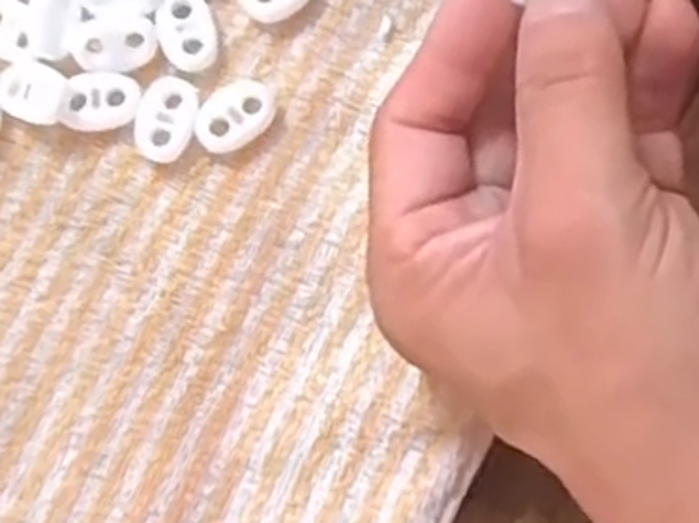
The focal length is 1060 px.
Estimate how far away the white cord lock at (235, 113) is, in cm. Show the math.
Endpoints: (195, 117), (275, 117)
Actual size ≈ 2.1 cm
Size in pixels = 275 - 195 = 80 px
Depth = focal length × actual size / size in pixels = 1060 × 2.1 / 80 = 27.8 cm
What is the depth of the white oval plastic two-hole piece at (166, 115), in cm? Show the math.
Endpoints: (166, 76), (166, 164)
Actual size ≈ 2.3 cm
Size in pixels = 164 - 76 = 88 px
Depth = focal length × actual size / size in pixels = 1060 × 2.3 / 88 = 27.7 cm
